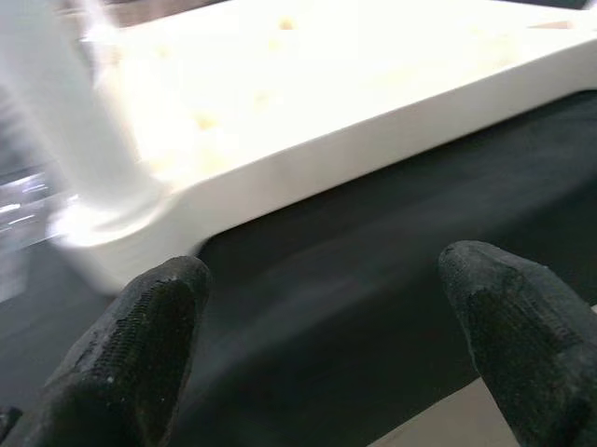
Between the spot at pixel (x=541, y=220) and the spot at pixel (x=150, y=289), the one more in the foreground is the spot at pixel (x=150, y=289).
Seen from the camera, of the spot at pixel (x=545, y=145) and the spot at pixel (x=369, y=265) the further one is the spot at pixel (x=545, y=145).
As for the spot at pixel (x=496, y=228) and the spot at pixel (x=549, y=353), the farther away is the spot at pixel (x=496, y=228).
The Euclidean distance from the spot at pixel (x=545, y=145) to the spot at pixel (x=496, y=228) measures 84 mm.
